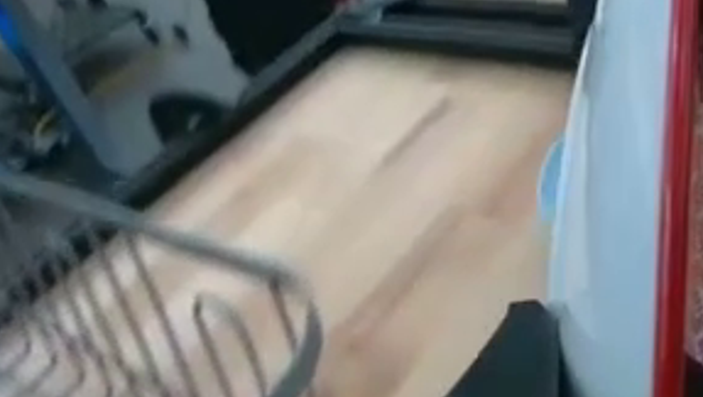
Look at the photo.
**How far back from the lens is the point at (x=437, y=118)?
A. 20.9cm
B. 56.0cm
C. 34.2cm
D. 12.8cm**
B

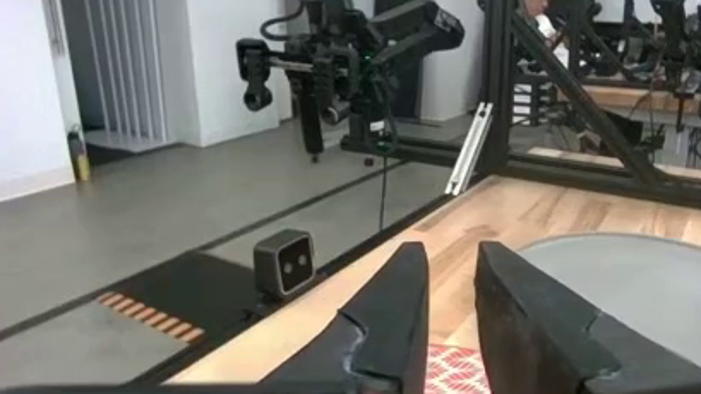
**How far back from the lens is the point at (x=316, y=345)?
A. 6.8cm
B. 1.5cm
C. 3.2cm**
A

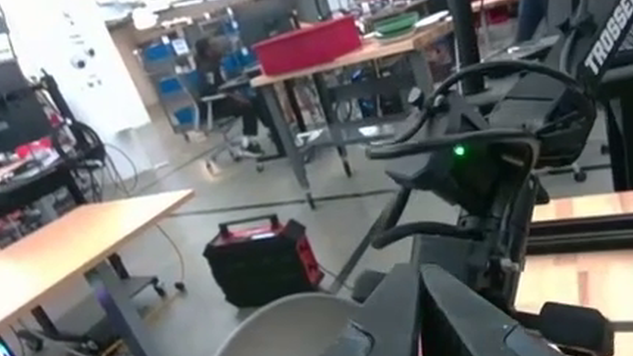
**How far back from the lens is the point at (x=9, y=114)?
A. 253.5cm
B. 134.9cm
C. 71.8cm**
A

